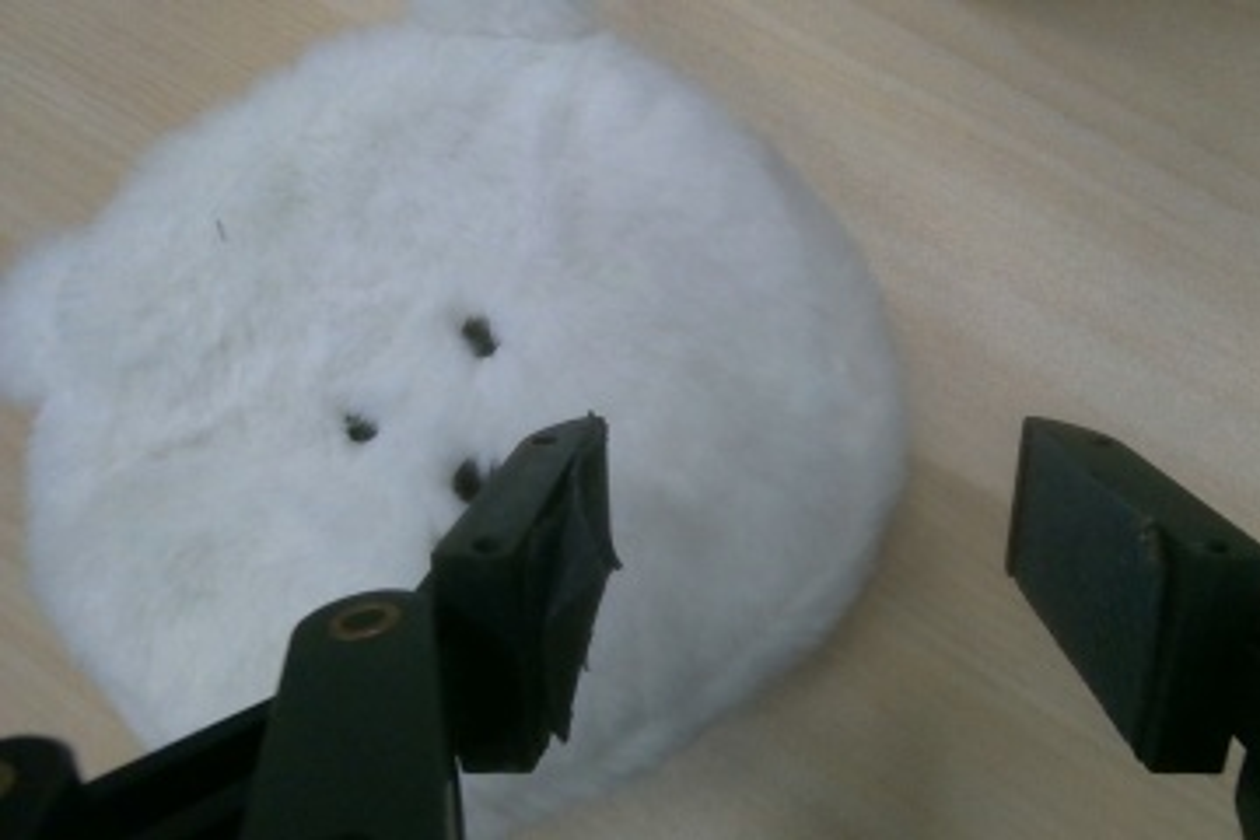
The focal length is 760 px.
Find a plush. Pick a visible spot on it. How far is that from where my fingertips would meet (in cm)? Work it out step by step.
Where the fingertips would meet: pixel (800, 463), depth ~ 11.2 cm
Plush: pixel (470, 243), depth ~ 15.0 cm
Forward = object depth - fingertip depth = 15.0 - 11.2 = 3.8 cm
Right of the fingertips ~ -6.2 cm
Down from the fingertips ~ -4.1 cm
Distance = sqrt(forward**2 + right**2 + down**2) = sqrt(3.8**2 + (-6.2)**2 + (-4.1)**2) = 8.3 cm
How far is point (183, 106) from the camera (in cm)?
16.7
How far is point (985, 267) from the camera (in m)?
0.135
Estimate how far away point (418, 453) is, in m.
0.148
